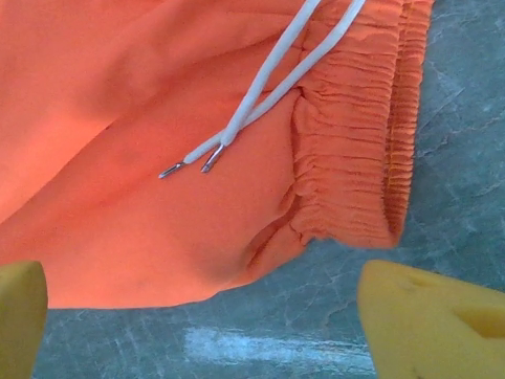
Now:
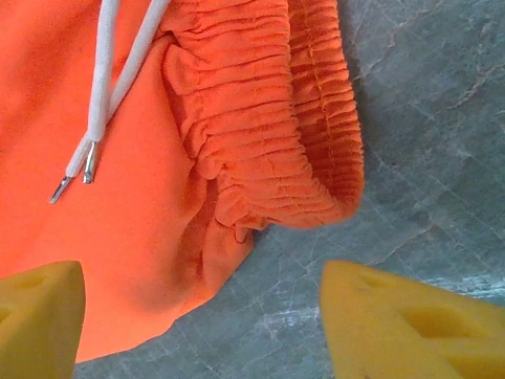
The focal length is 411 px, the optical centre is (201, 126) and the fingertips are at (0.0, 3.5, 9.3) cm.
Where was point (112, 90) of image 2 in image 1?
[249, 114]
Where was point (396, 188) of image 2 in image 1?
[417, 239]
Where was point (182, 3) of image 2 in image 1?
[315, 71]
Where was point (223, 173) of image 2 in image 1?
[313, 194]
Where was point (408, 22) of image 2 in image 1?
[459, 132]
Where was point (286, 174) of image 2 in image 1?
[365, 207]
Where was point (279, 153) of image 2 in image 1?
[365, 192]
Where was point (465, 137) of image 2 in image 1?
[475, 218]
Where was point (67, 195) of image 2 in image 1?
[176, 175]
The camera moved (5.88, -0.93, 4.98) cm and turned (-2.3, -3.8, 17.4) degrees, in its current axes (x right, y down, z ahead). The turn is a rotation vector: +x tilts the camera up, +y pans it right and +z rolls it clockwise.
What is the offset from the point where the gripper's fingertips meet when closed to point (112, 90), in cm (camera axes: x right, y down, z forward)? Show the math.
In image 1: (249, 114)
Lens distortion: small
Without the rotation = (249, 114) rotated by (2.3, 3.8, -17.4) degrees = (268, 79)
Parallax in x = 268 - 112 = 156 px
Pixels from centre = 268 - 201 = 67 px
Depth = (focal length * move right - pixels from centre * move ahead) / parallax = (411 * 5.88 - 67 * 4.98) / 156 = (2416.68 - 333.66) / 156 = 2083.02 / 156 = 13.4 cm
Right of the camera = (x - centre x) * depth / focal length = (112 - 201) * 13.4 / 411 = -2.9 cm
Down from the camera = (y - centre y) * depth / focal length = (90 - 126) * 13.4 / 411 = -1.2 cm
From the fingertips = (right, down, depth) - fingertips = (-2.9, -1.2, 13.4) - (0.0, 3.5, 9.3) = (-2.9, -4.7, 4.1) cm
Between the fingers? no
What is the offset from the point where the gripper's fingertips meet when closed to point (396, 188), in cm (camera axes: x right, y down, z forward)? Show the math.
In image 1: (417, 239)
Lens distortion: small
Without the rotation = (417, 239) rotated by (2.3, 3.8, -17.4) degrees = (474, 150)
Parallax in x = 474 - 396 = 78 px
Pixels from centre = 474 - 201 = 273 px
Depth = (focal length * move right - pixels from centre * move ahead) / parallax = (411 * 5.88 - 273 * 4.98) / 78 = (2416.68 - 1359.54) / 78 = 1057.14 / 78 = 13.6 cm
Right of the camera = (x - centre x) * depth / focal length = (396 - 201) * 13.6 / 411 = 6.5 cm
Down from the camera = (y - centre y) * depth / focal length = (188 - 126) * 13.6 / 411 = 2.1 cm
From the fingertips = (right, down, depth) - fingertips = (6.5, 2.1, 13.6) - (0.0, 3.5, 9.3) = (6.5, -1.4, 4.3) cm
Between the fingers? no
